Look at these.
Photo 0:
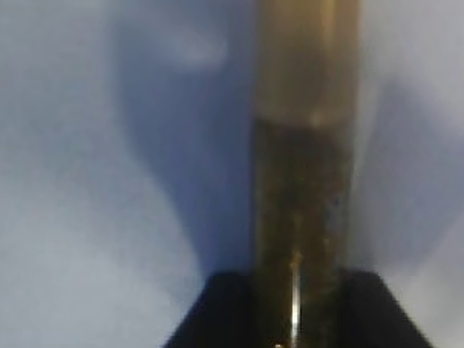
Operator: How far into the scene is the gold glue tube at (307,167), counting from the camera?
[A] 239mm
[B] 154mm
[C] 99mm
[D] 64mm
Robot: [C]
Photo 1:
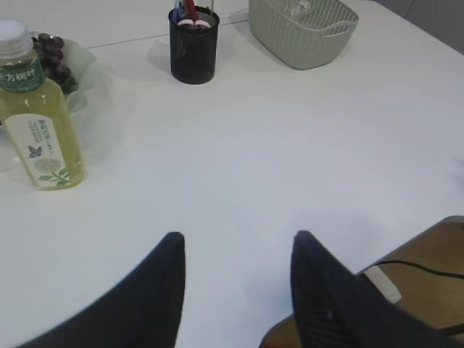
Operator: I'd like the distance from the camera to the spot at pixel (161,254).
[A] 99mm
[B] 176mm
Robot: [A]
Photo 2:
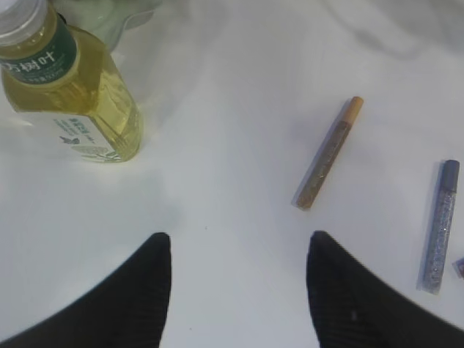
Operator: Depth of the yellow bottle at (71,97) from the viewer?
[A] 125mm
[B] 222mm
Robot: [B]
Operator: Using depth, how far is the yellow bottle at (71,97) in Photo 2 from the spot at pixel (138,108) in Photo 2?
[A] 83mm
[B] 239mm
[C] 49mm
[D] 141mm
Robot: [D]
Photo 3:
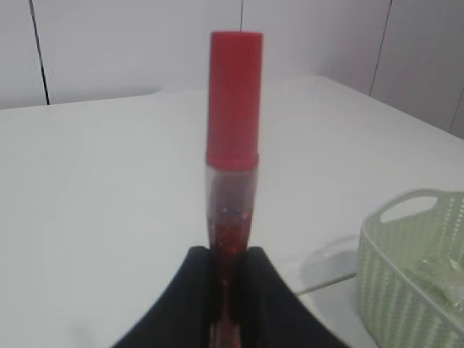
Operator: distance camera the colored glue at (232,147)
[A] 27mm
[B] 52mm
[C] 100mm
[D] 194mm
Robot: [C]
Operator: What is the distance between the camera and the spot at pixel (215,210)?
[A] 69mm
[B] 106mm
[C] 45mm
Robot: [B]
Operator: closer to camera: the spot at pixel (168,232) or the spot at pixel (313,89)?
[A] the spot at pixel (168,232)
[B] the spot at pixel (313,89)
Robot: [A]
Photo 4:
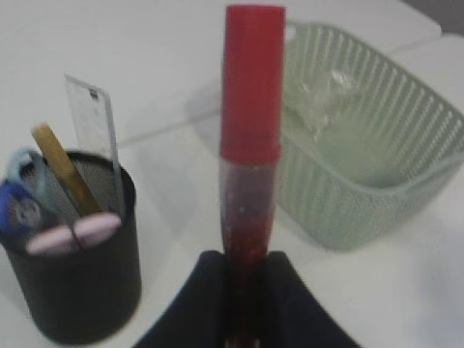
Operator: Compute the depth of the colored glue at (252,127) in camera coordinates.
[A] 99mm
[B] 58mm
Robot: [A]
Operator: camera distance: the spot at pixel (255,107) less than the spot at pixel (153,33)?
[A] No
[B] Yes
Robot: [B]
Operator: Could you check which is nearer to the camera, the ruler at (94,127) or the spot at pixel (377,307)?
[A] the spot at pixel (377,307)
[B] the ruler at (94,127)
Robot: [B]
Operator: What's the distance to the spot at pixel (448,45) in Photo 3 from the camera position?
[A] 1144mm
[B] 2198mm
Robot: [A]
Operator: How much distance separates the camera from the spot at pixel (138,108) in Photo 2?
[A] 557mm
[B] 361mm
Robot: [B]
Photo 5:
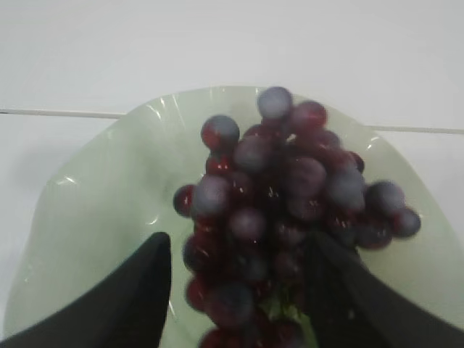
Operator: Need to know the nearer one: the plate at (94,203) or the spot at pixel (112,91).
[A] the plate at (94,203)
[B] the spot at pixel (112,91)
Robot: [A]
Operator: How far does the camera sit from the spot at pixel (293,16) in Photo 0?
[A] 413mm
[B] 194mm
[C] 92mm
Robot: [C]
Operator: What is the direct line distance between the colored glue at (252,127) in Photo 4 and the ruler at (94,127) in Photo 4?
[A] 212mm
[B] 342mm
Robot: [A]
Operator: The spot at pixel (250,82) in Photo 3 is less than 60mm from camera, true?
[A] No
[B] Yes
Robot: [A]
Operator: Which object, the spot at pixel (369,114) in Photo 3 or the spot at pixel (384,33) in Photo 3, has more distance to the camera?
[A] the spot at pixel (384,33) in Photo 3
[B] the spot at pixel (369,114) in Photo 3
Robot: [A]
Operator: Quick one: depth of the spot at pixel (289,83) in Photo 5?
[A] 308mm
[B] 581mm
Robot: [A]
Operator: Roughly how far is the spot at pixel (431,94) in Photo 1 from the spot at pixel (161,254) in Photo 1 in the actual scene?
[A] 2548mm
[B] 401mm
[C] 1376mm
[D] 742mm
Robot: [D]
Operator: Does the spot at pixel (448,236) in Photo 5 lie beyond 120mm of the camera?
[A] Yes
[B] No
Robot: [A]
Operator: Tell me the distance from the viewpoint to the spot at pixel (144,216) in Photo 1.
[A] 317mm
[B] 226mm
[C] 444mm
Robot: [C]
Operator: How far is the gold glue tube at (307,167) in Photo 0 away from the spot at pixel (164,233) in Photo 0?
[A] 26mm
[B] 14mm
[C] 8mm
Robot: [A]
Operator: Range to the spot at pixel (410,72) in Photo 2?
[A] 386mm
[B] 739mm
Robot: [A]
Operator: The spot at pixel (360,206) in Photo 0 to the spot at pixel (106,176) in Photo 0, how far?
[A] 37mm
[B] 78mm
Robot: [A]
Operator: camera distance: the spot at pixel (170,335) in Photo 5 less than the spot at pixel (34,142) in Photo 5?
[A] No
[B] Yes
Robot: [B]
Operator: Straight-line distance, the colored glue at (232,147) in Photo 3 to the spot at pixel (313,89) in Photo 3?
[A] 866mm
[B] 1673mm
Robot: [A]
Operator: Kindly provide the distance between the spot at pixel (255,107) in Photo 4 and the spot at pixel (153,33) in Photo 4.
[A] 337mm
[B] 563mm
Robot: [B]
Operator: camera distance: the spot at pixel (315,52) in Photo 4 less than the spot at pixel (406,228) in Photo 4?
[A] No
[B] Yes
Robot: [A]
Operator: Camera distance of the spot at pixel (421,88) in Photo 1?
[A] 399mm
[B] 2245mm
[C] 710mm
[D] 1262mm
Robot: [C]
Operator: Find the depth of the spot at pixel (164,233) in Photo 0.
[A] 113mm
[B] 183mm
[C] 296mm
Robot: [A]
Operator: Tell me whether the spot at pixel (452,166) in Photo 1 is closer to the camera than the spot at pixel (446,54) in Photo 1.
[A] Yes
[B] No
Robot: [A]
